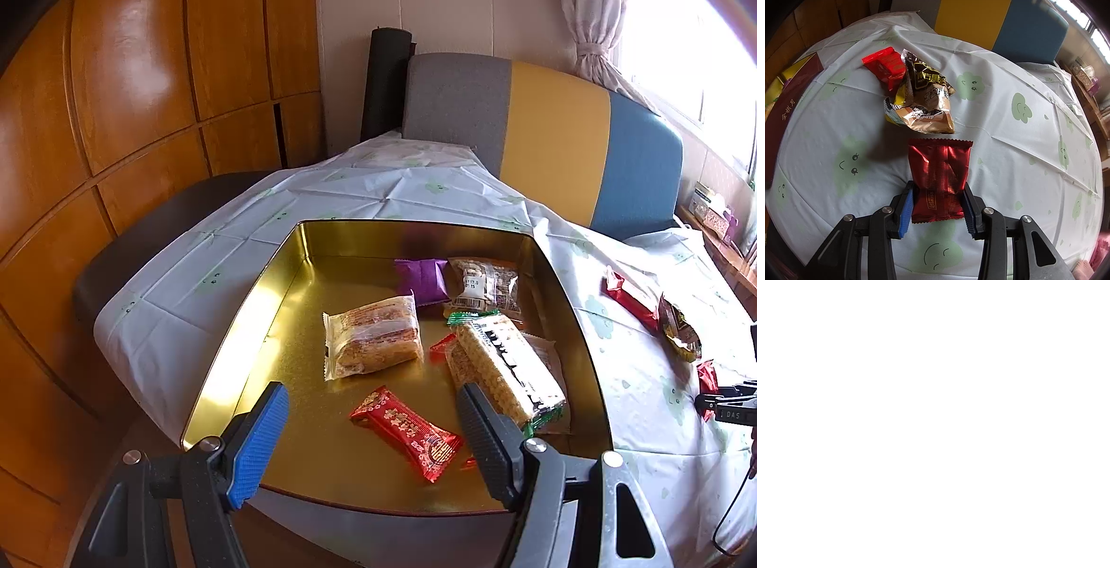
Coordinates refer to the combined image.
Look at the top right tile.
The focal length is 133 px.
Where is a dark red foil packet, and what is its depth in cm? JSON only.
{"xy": [939, 174], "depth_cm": 10.4}
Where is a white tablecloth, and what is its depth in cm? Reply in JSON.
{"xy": [1013, 151], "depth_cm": 14.8}
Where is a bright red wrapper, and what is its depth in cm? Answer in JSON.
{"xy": [886, 65], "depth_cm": 15.4}
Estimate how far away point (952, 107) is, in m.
0.157
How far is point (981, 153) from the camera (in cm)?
14.0
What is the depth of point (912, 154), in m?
0.106
